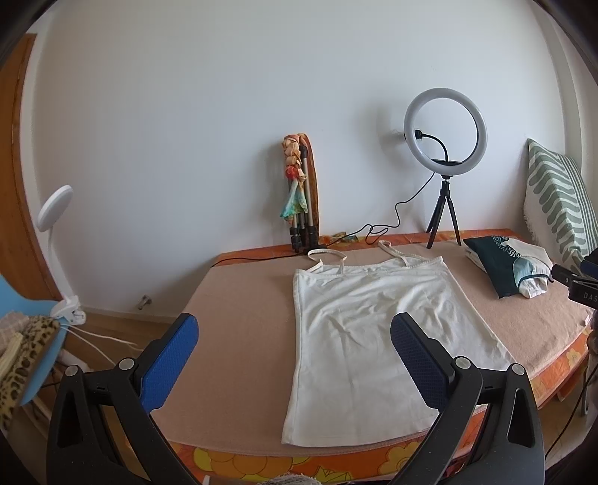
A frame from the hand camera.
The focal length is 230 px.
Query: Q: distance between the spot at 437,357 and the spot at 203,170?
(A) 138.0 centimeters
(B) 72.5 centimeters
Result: (B) 72.5 centimeters
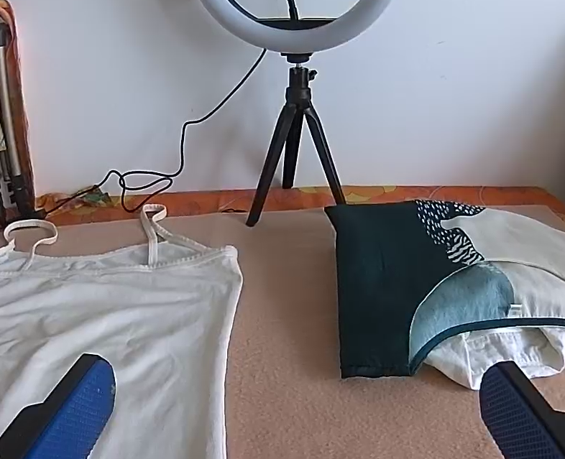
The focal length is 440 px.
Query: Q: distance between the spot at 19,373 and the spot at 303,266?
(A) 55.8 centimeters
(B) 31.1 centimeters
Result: (B) 31.1 centimeters
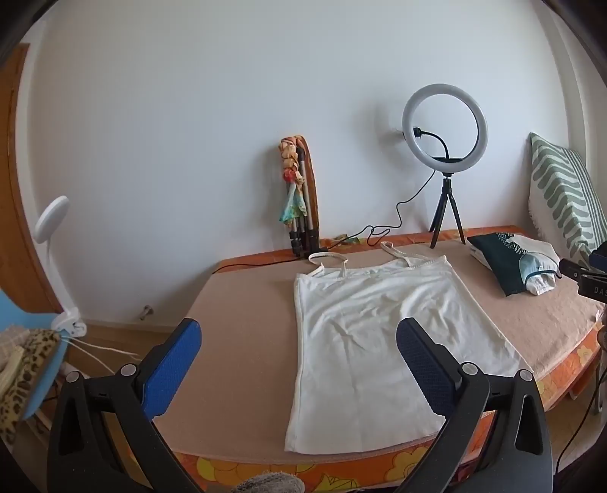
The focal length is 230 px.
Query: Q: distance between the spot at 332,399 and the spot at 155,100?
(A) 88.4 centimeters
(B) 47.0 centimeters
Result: (A) 88.4 centimeters
